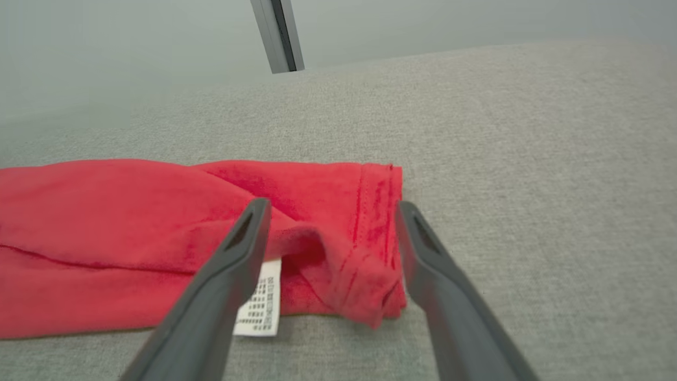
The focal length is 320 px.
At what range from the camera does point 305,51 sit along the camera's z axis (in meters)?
0.645

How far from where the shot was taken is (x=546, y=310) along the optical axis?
0.128 m

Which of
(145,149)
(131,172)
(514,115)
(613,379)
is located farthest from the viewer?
(145,149)

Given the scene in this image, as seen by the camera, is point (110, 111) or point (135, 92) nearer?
point (110, 111)

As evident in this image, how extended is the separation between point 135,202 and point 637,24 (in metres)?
0.842

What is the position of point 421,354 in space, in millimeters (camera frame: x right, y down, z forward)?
(33, 64, 124)

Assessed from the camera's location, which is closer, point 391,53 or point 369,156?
point 369,156

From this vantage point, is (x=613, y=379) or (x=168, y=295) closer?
(x=613, y=379)

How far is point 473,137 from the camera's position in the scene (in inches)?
8.35

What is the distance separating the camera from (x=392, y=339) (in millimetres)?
129

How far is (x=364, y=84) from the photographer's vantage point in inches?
11.94

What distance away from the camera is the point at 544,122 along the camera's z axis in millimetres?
216

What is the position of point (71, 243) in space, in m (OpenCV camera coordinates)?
(-0.152, 0.030, 0.175)

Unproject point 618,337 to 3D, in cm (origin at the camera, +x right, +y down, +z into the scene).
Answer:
(10.8, 5.7, 11.8)

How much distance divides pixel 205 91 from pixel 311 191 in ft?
0.838

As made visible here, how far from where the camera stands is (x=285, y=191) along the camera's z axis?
176 mm

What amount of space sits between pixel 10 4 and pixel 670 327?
995 mm

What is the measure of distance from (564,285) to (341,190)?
0.110 m

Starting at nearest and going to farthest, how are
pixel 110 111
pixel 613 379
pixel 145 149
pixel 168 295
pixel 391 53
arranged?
pixel 613 379 < pixel 168 295 < pixel 145 149 < pixel 110 111 < pixel 391 53

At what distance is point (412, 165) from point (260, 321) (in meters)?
0.127

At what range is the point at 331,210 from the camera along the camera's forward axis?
6.58 inches

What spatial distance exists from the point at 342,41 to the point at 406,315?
1.986 feet

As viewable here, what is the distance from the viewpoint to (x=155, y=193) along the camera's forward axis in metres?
0.184
